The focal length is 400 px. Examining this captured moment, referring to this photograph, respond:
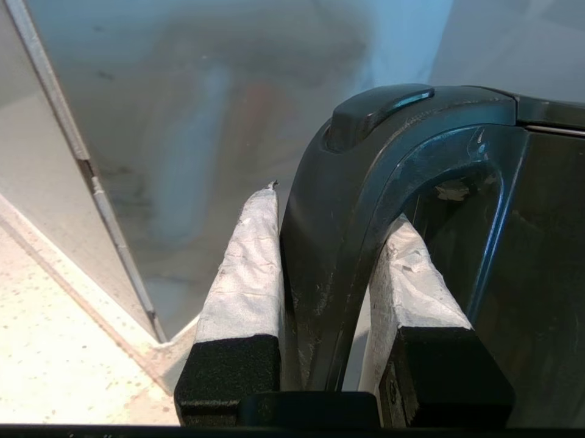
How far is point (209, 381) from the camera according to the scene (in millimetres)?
71

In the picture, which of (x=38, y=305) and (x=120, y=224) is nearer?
(x=120, y=224)

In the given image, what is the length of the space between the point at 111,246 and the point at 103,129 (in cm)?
7.1

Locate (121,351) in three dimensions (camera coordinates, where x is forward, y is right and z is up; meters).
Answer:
(0.326, -0.143, -0.112)

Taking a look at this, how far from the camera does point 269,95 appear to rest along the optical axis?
249 millimetres

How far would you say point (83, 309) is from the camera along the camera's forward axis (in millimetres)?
350

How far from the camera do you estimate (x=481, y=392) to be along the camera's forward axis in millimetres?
70

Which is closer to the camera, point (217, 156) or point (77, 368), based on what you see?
point (217, 156)

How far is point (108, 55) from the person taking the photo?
0.489 feet

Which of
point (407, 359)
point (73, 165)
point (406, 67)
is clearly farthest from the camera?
point (406, 67)

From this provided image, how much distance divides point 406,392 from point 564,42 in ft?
1.287

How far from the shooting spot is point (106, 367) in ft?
1.038

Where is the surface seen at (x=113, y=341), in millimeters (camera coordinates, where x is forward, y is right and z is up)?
(332, -153, -105)

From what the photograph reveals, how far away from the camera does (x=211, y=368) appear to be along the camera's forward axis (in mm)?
74

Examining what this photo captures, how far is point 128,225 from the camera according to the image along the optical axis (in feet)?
0.658

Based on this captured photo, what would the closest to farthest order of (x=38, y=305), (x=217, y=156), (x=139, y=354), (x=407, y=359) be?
1. (x=407, y=359)
2. (x=217, y=156)
3. (x=139, y=354)
4. (x=38, y=305)

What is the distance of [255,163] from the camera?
27.0 cm

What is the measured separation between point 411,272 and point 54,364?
12.99 inches

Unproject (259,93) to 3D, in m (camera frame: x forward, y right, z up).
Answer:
(0.241, -0.020, 0.076)

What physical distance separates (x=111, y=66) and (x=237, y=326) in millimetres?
123

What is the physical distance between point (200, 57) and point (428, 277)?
152 mm

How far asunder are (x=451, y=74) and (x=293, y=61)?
0.263m

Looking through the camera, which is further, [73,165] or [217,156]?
[217,156]
